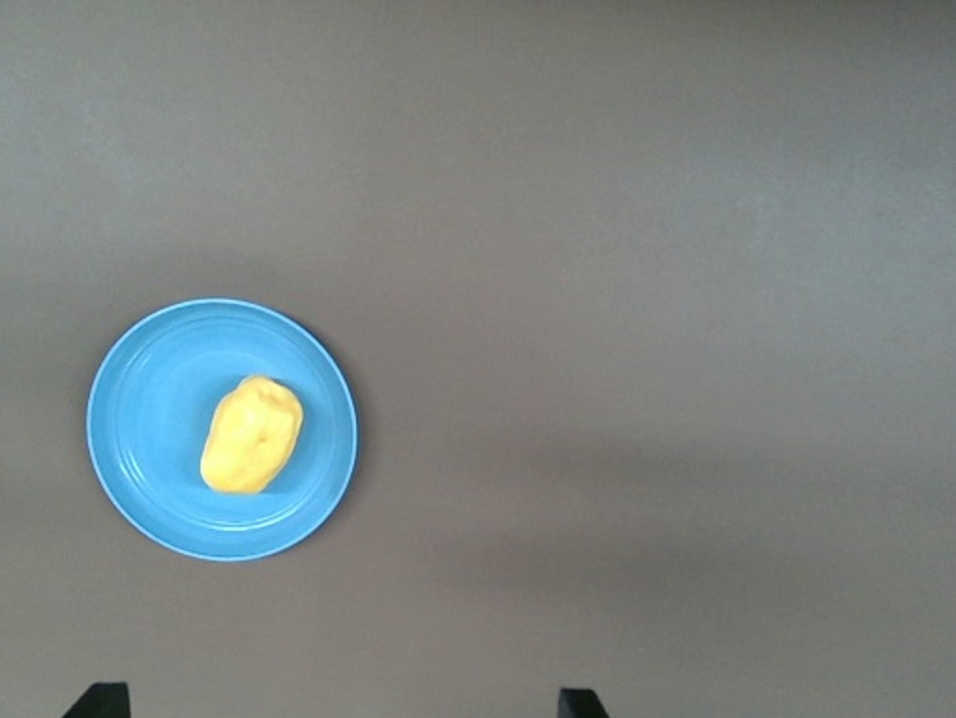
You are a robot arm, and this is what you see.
Which way should the potato slide to get farther from the centre of the photo, right or left? left
Would you agree or disagree with calling it a mistake to say the potato is left of the gripper from the camera's view? disagree
